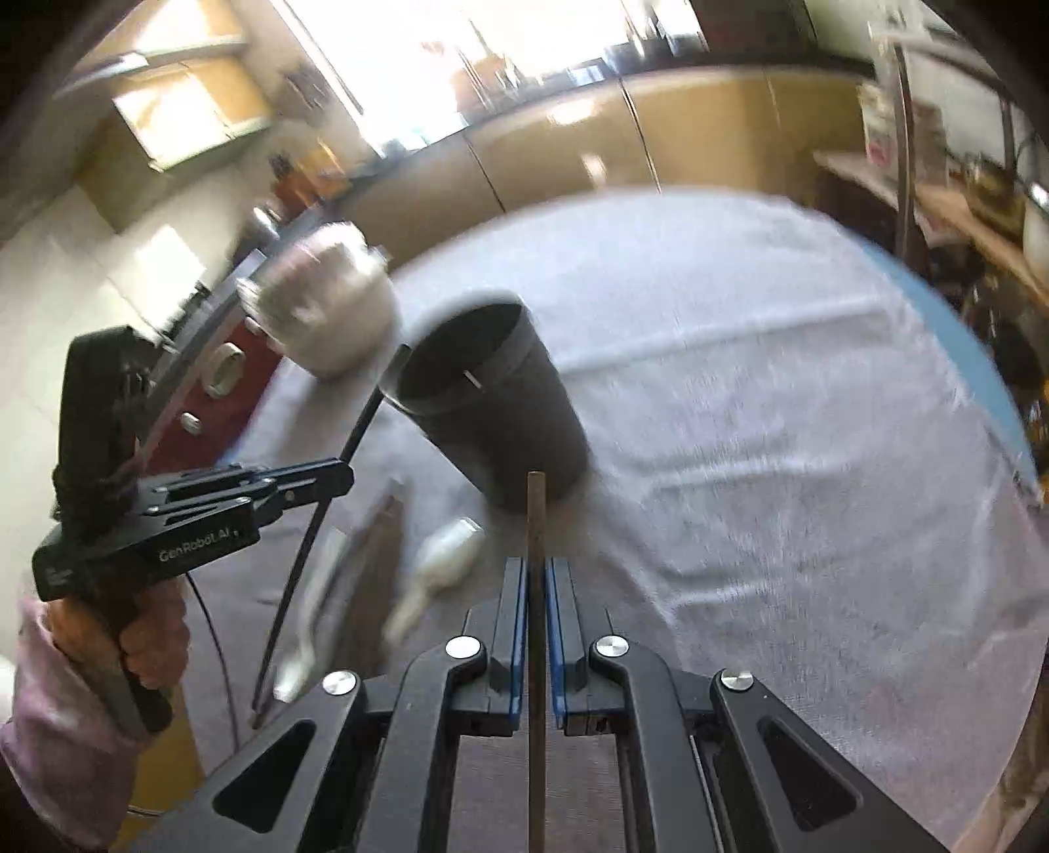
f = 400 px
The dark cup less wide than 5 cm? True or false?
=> False.
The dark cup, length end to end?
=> It's 12.2 cm long.
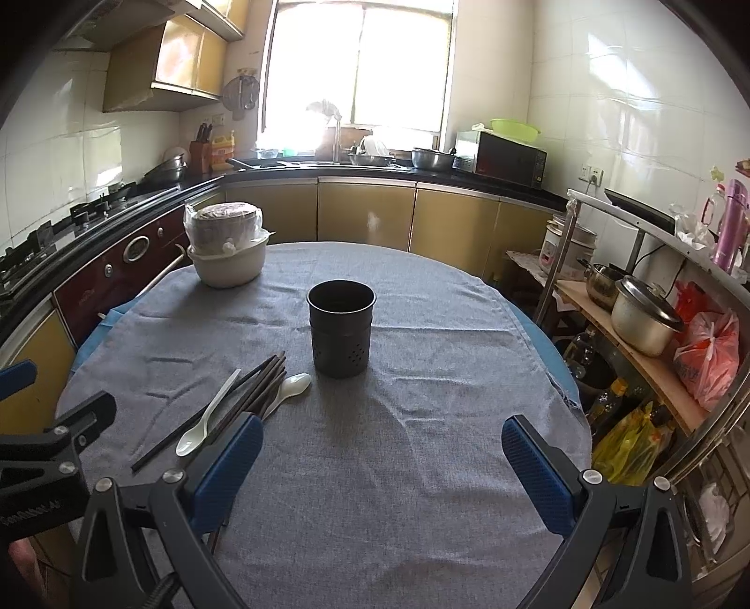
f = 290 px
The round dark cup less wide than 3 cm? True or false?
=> False.
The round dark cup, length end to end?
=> It's 12.3 cm long.
